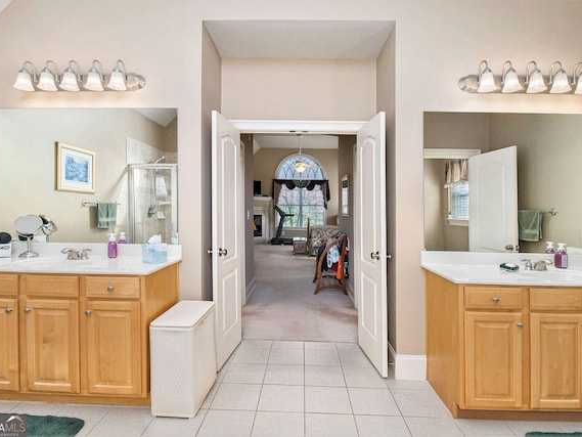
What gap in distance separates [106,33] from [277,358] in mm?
3075

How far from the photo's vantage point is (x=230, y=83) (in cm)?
292

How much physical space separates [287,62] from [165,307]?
8.01ft

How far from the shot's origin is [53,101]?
2.45m

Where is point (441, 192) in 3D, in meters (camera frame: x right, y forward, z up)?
(1.19, 2.40, 0.20)

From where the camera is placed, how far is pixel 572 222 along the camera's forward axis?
2273mm

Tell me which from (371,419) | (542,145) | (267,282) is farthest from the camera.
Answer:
(267,282)

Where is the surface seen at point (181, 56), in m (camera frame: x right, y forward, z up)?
(-0.88, 2.42, 1.30)

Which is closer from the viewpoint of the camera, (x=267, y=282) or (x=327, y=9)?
(x=327, y=9)

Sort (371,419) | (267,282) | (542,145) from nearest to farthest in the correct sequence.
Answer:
(371,419), (542,145), (267,282)

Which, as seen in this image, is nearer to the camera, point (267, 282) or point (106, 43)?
point (106, 43)

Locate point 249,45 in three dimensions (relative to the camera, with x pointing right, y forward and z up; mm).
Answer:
(-380, 2716, 1564)

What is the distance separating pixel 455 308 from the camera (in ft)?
6.19

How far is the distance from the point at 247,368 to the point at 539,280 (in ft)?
7.04

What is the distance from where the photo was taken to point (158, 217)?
8.02ft

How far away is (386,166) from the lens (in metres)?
2.58

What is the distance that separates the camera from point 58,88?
240 centimetres

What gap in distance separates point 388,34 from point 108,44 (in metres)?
2.31

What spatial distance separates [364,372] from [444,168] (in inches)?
69.1

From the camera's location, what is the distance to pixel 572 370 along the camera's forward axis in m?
1.79

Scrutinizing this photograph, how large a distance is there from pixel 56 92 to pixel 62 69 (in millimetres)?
196

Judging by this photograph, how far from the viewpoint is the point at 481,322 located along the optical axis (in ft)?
6.00
